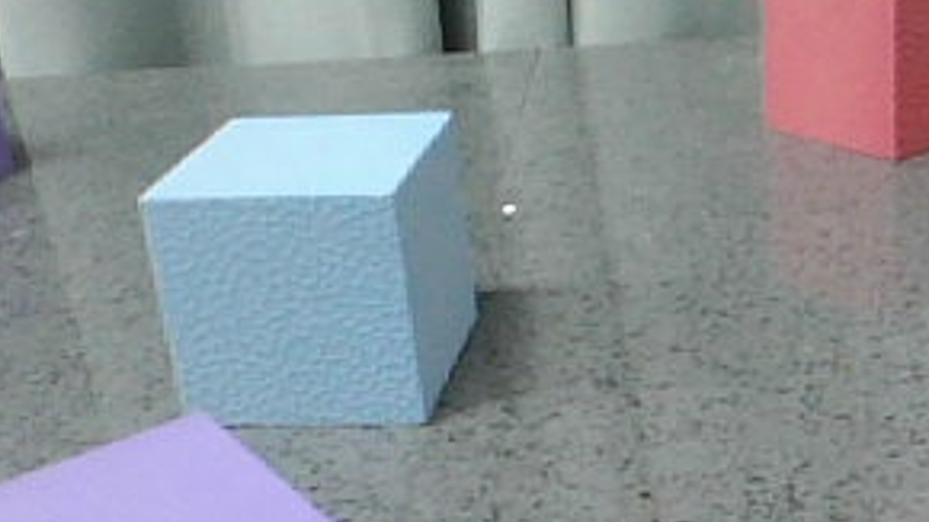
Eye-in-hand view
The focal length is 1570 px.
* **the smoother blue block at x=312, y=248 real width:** 8.2 centimetres
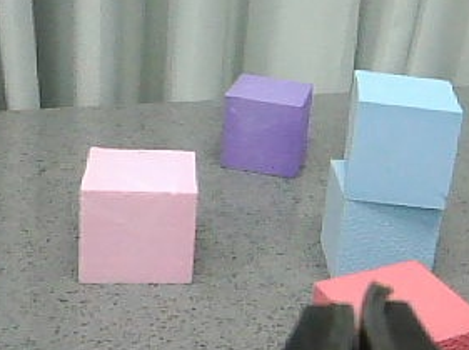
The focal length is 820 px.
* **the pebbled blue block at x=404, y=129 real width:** 6.2 centimetres
